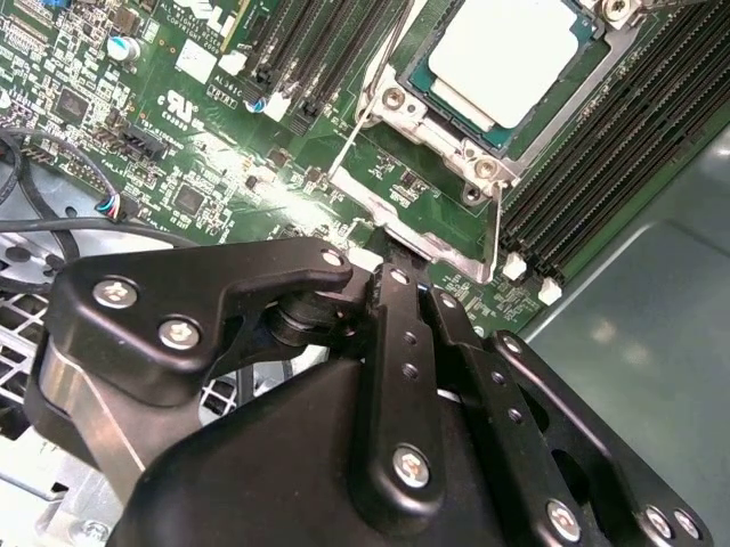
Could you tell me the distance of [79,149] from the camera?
18.2cm

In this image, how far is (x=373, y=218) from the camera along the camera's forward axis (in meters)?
0.203

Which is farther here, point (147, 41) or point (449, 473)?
point (147, 41)

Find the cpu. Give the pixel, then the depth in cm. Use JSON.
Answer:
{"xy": [512, 55], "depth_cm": 16.6}

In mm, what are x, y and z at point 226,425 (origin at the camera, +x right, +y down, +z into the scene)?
(-20, 23, 66)

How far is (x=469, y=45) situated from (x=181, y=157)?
0.414 ft

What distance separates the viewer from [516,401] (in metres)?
0.094

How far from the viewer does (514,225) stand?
7.78 inches

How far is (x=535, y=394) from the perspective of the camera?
11.1 centimetres

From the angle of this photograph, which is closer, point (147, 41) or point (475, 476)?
point (475, 476)

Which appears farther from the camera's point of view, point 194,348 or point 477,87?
point 477,87

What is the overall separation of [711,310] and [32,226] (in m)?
0.260

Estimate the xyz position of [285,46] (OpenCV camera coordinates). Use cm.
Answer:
(-3.0, -8.5, 17.1)

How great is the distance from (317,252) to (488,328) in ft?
0.439

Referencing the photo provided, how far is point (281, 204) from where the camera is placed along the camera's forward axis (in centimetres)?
20.2

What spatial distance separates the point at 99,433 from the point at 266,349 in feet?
0.149

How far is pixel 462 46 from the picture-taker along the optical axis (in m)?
0.165

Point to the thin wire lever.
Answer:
(351,137)

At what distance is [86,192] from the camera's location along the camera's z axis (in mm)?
217
